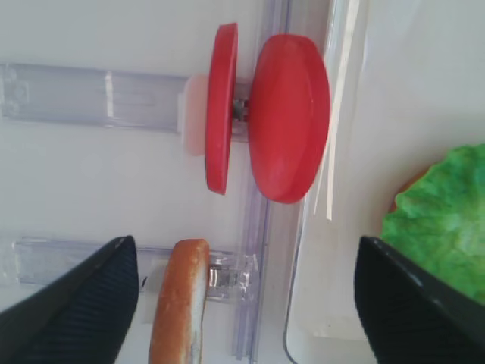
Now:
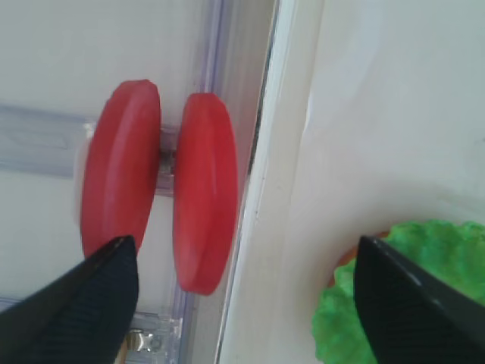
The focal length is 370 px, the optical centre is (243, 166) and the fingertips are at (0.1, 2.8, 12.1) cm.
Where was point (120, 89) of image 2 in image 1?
[222, 31]
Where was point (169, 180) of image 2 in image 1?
[242, 126]
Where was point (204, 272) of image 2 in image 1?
[298, 181]
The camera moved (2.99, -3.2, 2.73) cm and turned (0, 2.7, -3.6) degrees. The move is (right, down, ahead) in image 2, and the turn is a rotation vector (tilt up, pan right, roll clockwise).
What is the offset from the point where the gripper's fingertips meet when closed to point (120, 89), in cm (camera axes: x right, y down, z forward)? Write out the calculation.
Match in image 1: (222, 31)
Lens distortion: small
Corrected for the turn = (222, 31) rotated by (0, -2.7, 3.6) degrees = (213, 29)
Parallax in x = 213 − 120 = 93 px
Pixels from centre = 213 − 243 = -30 px
Depth = (focal length × move right − pixels from centre × move ahead) / parallax = (370 × 2.99 − (-30) × 2.73) / 93 = (1106.3 − (-81.9)) / 93 = 1188.2 / 93 = 12.8 cm
Right of the camera = (x − centre x) × depth / focal length = (120 − 243) × 12.8 / 370 = -4.3 cm
Down from the camera = (y − centre y) × depth / focal length = (89 − 166) × 12.8 / 370 = -2.7 cm
Offset = (right, down, depth) − fingertips = (-4.3, -2.7, 12.8) − (0.1, 2.8, 12.1) = (-4.4, -5.5, 0.7) cm
Would closing now pinch that exact spot? no
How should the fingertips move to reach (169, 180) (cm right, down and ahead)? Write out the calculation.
Match in image 1: (242, 126)
Lens distortion: small
Corrected for the turn = (242, 126) rotated by (0, -2.7, 3.6) degrees = (227, 125)
Parallax in x = 227 − 169 = 58 px
Pixels from centre = 227 − 243 = -16 px
Depth = (focal length × move right − pixels from centre × move ahead) / parallax = (370 × 2.99 − (-16) × 2.73) / 58 = (1106.3 − (-43.68)) / 58 = 1149.98 / 58 = 19.8 cm
Right of the camera = (x − centre x) × depth / focal length = (169 − 243) × 19.8 / 370 = -4.0 cm
Down from the camera = (y − centre y) × depth / focal length = (180 − 166) × 19.8 / 370 = 0.7 cm
Offset = (right, down, depth) − fingertips = (-4.0, 0.7, 19.8) − (0.1, 2.8, 12.1) = (-4.1, -2.1, 7.7) cm
Would closing now pinch that exact spot? no
